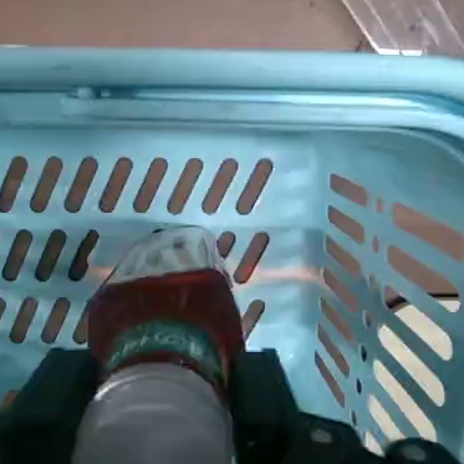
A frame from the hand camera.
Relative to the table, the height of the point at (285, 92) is 17.9 centimetres.
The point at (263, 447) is 20.7 centimetres above the table.
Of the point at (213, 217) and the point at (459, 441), the point at (459, 441) is higher.
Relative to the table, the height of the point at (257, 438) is 20.7 centimetres.
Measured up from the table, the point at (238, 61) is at 17.9 centimetres.
